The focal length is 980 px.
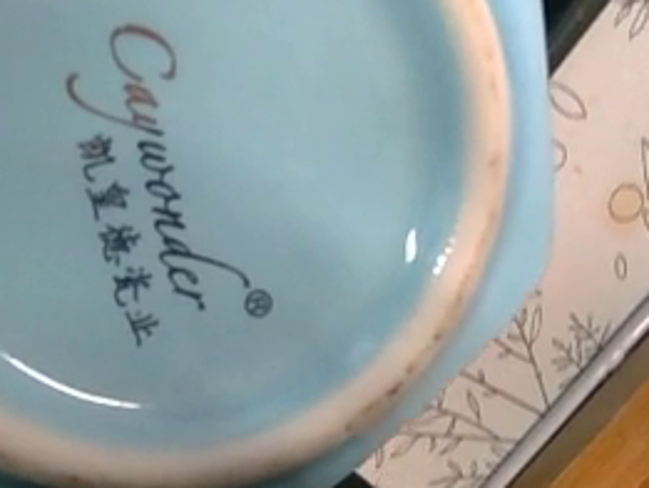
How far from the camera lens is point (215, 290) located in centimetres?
6.7

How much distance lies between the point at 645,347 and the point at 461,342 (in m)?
0.16

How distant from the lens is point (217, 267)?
0.217ft

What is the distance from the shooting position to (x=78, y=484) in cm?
6.8

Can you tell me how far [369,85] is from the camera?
0.217ft

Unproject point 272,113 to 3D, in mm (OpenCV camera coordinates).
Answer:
(-4, -9, 64)

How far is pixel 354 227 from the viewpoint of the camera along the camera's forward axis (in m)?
0.07

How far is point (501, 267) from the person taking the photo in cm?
7.5

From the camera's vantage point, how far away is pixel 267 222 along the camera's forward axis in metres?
0.07

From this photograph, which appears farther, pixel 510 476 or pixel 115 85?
pixel 510 476

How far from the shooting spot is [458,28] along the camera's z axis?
6.6 centimetres

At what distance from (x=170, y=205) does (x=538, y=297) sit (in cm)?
16.4

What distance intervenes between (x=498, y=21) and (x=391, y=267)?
18 millimetres

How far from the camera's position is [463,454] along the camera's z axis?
8.84 inches

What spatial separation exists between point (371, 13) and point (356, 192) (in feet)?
0.04

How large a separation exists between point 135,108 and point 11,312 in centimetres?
1.6

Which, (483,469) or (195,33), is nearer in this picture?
(195,33)

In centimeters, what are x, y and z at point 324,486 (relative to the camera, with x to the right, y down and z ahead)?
(0.0, 1.9, 7.7)

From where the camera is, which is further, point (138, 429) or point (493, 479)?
point (493, 479)

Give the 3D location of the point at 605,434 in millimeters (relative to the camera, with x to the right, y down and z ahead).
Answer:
(61, 42, 223)

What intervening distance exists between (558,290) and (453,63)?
0.16 m
